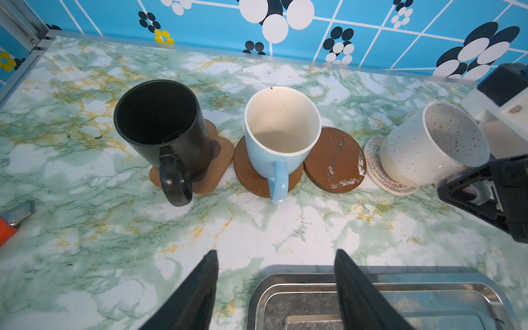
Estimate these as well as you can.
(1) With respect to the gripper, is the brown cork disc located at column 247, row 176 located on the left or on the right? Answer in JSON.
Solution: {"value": "left"}
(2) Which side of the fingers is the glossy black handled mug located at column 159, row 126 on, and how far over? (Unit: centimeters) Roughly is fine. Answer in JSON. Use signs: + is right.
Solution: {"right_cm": -15}
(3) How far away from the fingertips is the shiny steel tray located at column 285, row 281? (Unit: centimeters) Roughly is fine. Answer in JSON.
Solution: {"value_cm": 16}
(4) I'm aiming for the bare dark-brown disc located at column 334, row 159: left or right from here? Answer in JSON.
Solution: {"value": "right"}
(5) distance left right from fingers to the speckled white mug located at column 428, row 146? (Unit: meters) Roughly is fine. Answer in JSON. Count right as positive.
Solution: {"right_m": 0.19}
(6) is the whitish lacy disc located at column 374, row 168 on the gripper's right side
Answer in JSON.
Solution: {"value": true}
